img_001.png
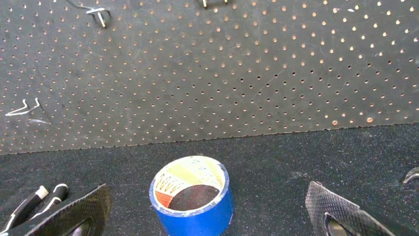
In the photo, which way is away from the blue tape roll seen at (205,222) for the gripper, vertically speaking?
up
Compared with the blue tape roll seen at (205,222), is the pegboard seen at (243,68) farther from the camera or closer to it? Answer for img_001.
farther
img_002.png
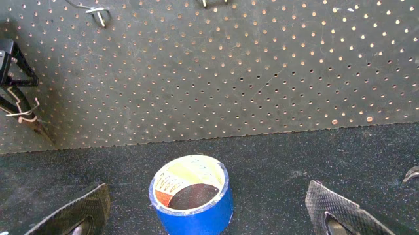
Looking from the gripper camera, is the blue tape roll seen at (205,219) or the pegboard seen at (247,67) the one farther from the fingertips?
the pegboard
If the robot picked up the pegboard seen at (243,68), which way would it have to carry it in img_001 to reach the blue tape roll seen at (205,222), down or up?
down
